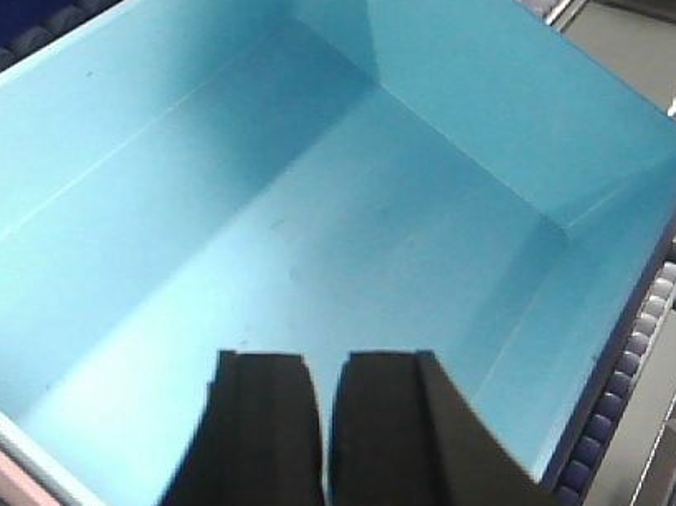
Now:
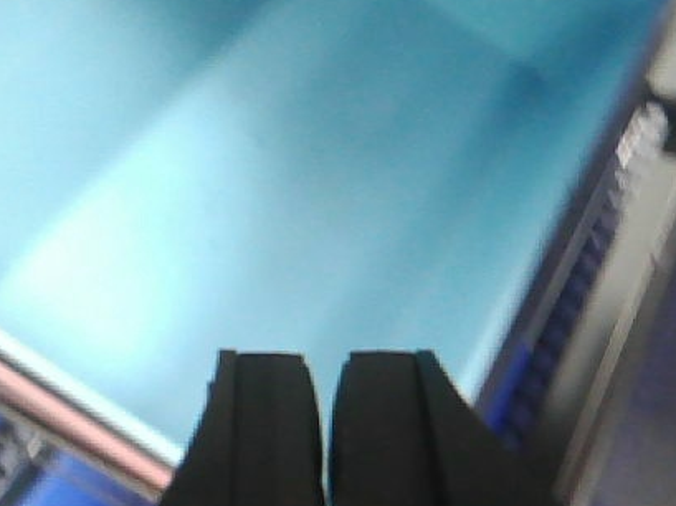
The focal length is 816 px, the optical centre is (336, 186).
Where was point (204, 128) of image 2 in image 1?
[242, 259]
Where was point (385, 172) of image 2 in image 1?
[414, 314]
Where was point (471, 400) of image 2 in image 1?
out of view
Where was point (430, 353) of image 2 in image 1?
on the gripper
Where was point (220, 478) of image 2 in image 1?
on the gripper
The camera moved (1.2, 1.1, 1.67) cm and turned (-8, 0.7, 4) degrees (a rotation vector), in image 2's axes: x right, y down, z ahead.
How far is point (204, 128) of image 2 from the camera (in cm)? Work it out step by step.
Same point in image 1: (242, 259)
Lens distortion: small
With the camera's turn undone = (242, 259) rotated by (8, -0.7, -4) degrees = (234, 152)
Parallax in x = 234 − 204 = 30 px
Pixels from centre = 234 − 336 = -102 px
Depth = (focal length × move right − pixels from centre × move ahead) / parallax = (816 × 1.2 − (-102) × 1.67) / 30 = (979.2 − (-170.34)) / 30 = 1149.54 / 30 = 38.3 cm
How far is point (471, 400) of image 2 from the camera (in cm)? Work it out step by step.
Same point in image 1: out of view, so can't triangulate
Estimated depth ≈ 27.8 cm
